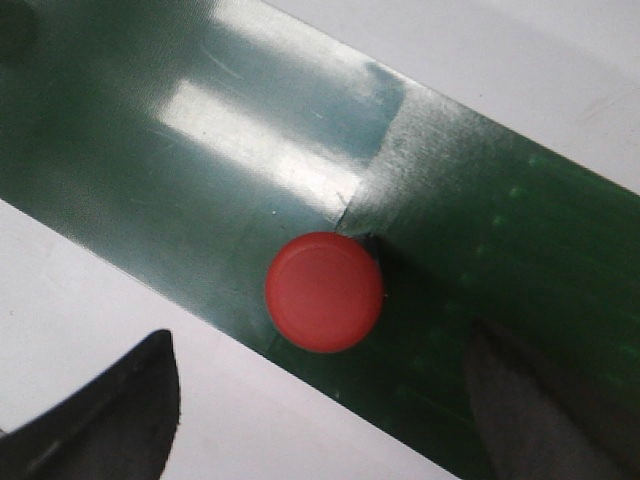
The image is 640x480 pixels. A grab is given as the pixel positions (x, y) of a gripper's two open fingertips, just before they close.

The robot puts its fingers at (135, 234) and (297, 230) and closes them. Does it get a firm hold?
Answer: No

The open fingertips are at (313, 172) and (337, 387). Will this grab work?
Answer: Yes

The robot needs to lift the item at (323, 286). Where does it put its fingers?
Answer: [[270, 219], [399, 339]]

